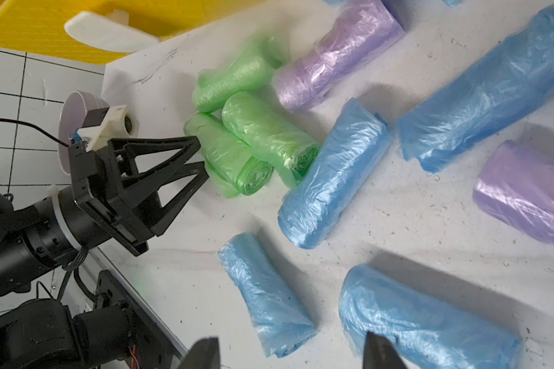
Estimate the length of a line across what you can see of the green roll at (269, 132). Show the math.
Actual size ≈ 3.9 cm
Edges: (253, 151), (284, 117)
Size in the image = √((284 - 253)² + (151 - 117)²) = 46 px
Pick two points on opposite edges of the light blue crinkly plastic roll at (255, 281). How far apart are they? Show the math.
Actual size ≈ 10.2 cm
Edges: (231, 239), (295, 349)
Size in the image = √((295 - 231)² + (349 - 239)²) = 127 px
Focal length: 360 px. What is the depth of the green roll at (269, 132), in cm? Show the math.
Distance = focal length · actual size / size in the image = 360 · 3.9 / 46 = 30.5 cm
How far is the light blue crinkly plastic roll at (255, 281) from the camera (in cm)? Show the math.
Distance = focal length · actual size / size in the image = 360 · 10.2 / 127 = 28.9 cm
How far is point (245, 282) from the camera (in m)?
0.306
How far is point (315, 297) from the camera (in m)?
0.298
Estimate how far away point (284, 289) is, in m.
0.297
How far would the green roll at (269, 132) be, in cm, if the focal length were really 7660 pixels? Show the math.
Distance = focal length · actual size / size in the image = 7660 · 3.9 / 46 = 649.4 cm
